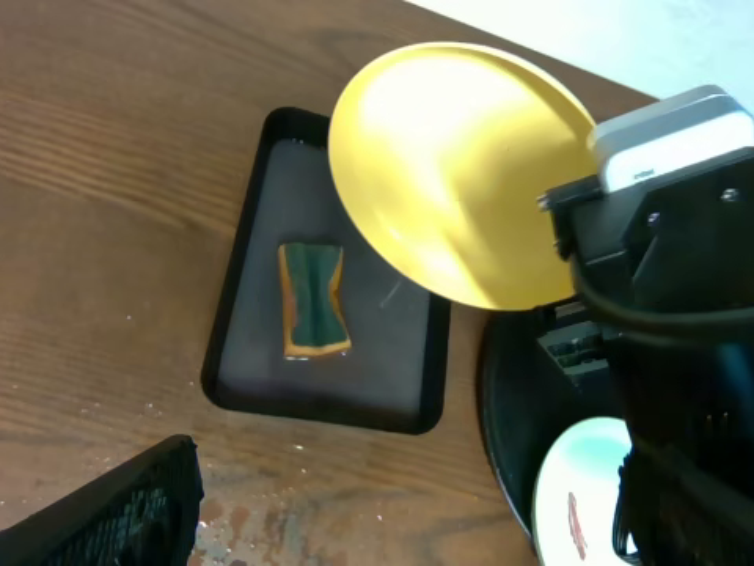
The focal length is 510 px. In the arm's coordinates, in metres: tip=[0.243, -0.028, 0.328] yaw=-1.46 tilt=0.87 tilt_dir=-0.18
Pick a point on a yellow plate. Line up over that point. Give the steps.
Yellow plate: pixel (459, 134)
Going straight down, the gripper lands at: (274, 474)
Error right in the image ≈ 0.067 m
Error up in the image ≈ 0.176 m
Image right, in the arm's axes = (cos(yaw), sin(yaw)) = (cos(-1.46), sin(-1.46)) = (0.111, -0.994)
Image up, in the arm's axes = (-sin(yaw), cos(yaw)) = (0.994, 0.111)
Move = error right × image right + error up × image up = 0.067 × (0.111, -0.994) + 0.176 × (0.994, 0.111) = (0.182, -0.047) m
Target = tip + move = (0.243, -0.028) + (0.182, -0.047) = (0.425, -0.075) m
Distance to move = √(0.182² + (-0.047)²) = 0.188 m
Lined up before the move (within 0.02 m)? 0.188 ≥ 0.02, so no
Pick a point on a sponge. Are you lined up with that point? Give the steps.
Sponge: pixel (316, 335)
Going straight down, the gripper lands at: (274, 474)
Error right in the image ≈ 0.022 m
Error up in the image ≈ 0.106 m
Image right, in the arm's axes = (cos(yaw), sin(yaw)) = (cos(-1.46), sin(-1.46)) = (0.111, -0.994)
Image up, in the arm's axes = (-sin(yaw), cos(yaw)) = (0.994, 0.111)
Move = error right × image right + error up × image up = 0.022 × (0.111, -0.994) + 0.106 × (0.994, 0.111) = (0.108, -0.010) m
Target = tip + move = (0.243, -0.028) + (0.108, -0.010) = (0.351, -0.038) m
Distance to move = √(0.108² + (-0.010)²) = 0.108 m
Lined up (within 0.02 m)? 0.108 ≥ 0.02, so no
